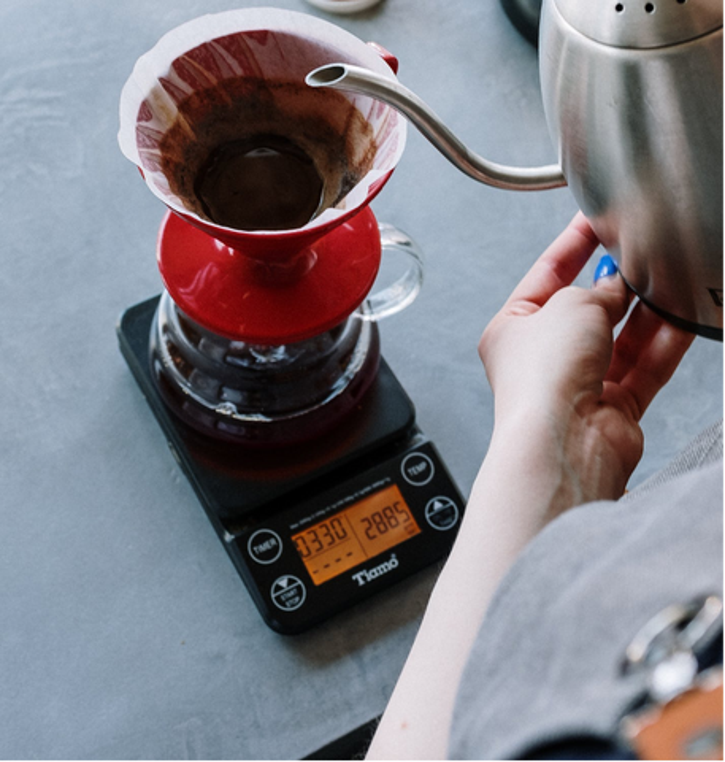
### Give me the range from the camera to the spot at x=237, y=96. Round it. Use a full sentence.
Seen from the camera, the spot at x=237, y=96 lies at a depth of 0.60m.

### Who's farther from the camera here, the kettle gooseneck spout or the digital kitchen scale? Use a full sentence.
Out of the kettle gooseneck spout and the digital kitchen scale, the one further from the camera is the digital kitchen scale.

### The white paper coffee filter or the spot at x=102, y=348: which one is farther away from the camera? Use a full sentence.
Of the white paper coffee filter and the spot at x=102, y=348, the one with the larger depth is the spot at x=102, y=348.

